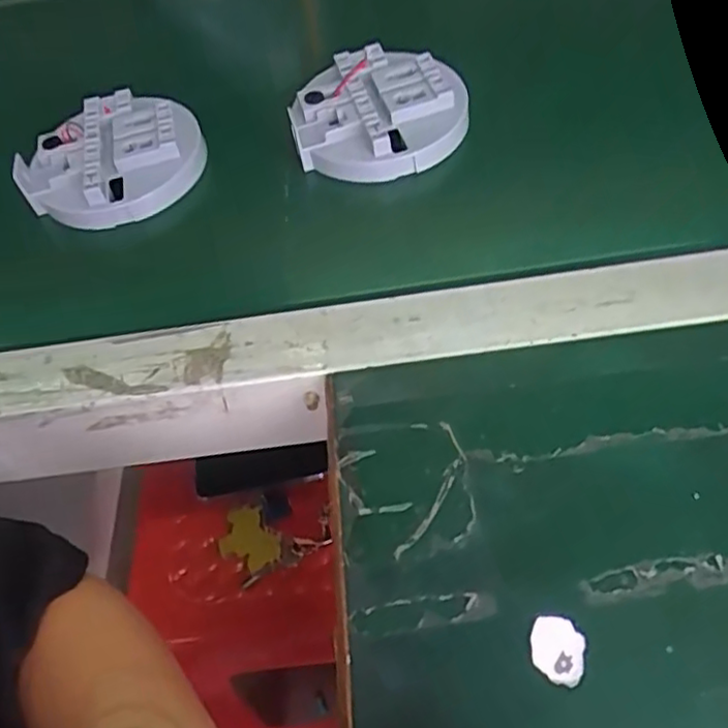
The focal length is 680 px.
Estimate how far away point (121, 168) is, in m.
0.40
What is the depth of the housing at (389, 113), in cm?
40.3
